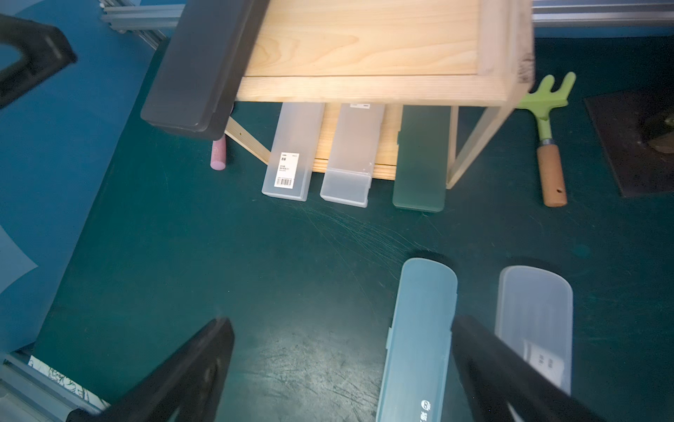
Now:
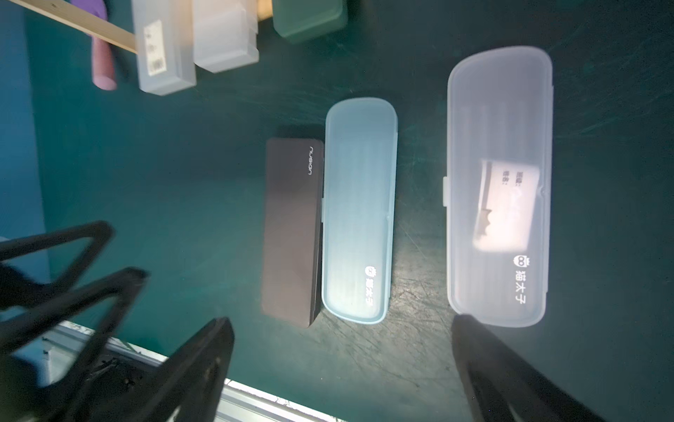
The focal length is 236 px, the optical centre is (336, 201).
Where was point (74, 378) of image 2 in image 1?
moved
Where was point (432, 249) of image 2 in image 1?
hidden
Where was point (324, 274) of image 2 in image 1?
[383, 395]
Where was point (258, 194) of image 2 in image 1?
[331, 300]
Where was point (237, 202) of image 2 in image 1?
[308, 301]
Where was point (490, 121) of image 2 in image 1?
[530, 314]
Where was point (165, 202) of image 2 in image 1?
[234, 276]
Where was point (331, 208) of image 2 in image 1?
[400, 338]
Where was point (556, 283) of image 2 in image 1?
out of view
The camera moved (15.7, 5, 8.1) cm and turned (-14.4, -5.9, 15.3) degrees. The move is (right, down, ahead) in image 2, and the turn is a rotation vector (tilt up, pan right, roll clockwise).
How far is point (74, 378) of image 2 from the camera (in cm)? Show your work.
Same point in image 1: it moved, so can't triangulate
Estimated depth: about 12.6 cm
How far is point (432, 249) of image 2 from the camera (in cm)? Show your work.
Same point in image 1: hidden, so can't triangulate
Estimated depth: about 23.6 cm
